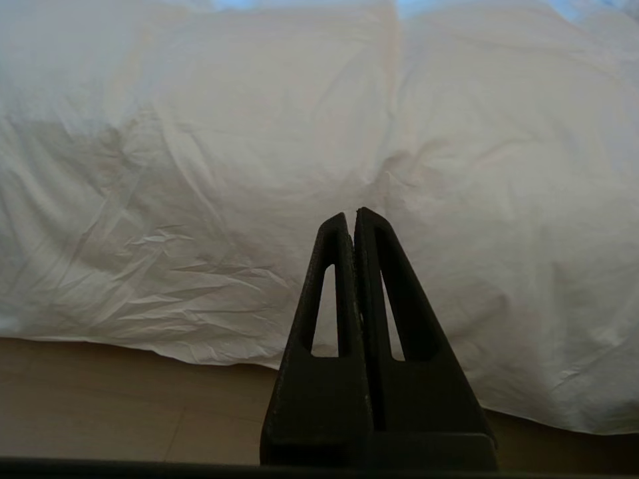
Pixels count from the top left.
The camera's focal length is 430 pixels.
viewer distance to the surface at (13, 297) = 60.3 cm
the surface at (214, 428) observed depth = 80.0 cm
closer to viewer the surface at (156, 420) vs the surface at (293, 228) = the surface at (293, 228)
larger camera distance the surface at (532, 92) or the surface at (77, 385) = the surface at (77, 385)
the surface at (201, 100) camera depth = 51.7 cm
spatial distance the surface at (293, 228) to the surface at (532, 92) = 33.1 cm
measured distance the surface at (77, 385) to the surface at (201, 100) = 64.6 cm
